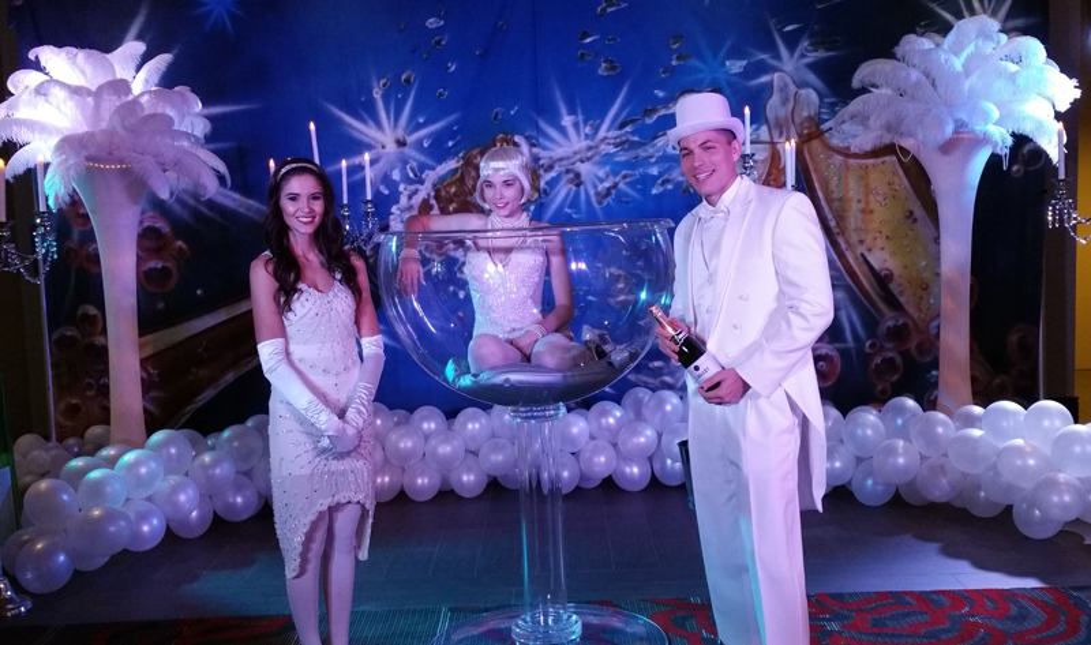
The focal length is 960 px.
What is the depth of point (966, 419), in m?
5.203
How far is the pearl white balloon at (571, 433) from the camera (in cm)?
559.4
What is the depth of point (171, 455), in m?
5.039
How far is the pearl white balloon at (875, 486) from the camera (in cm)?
526.2
